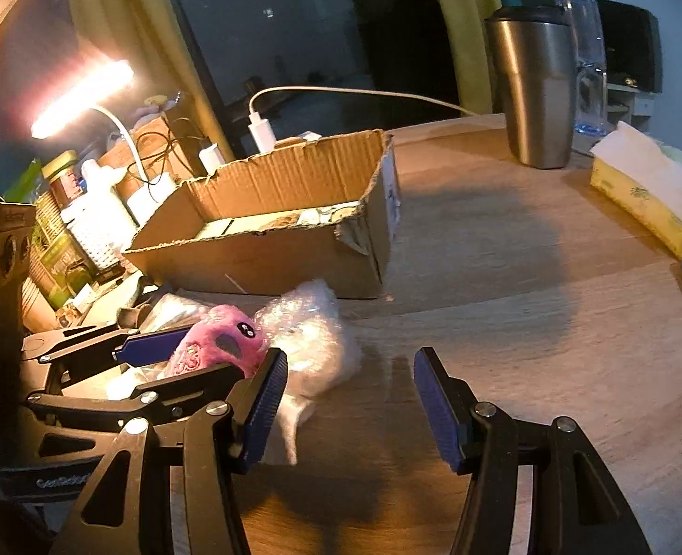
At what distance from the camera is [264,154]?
0.26 meters

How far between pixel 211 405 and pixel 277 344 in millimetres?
71

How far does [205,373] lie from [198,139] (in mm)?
539

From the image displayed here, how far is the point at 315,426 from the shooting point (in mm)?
136

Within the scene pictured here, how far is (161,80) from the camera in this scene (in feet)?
1.26

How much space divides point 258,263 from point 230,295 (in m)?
0.07

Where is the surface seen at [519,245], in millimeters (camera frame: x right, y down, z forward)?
(126, -23, 174)

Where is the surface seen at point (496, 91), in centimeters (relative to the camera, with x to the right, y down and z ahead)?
(46.0, -55.5, 63.3)

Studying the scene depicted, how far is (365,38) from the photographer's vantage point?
63.3 cm

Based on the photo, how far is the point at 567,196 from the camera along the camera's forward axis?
18.9 cm

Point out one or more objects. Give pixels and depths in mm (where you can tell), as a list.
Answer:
- plush (217,344): 139 mm
- yellow tissue pack (653,196)
- steel tumbler (533,88): 170 mm
- lit desk lamp (82,98)

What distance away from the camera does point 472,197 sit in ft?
0.74

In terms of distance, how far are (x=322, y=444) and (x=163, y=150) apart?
1.654 feet

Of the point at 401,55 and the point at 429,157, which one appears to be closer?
the point at 429,157

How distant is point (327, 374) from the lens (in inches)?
4.85

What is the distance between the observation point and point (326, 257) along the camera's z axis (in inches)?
6.27

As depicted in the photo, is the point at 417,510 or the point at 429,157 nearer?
the point at 417,510
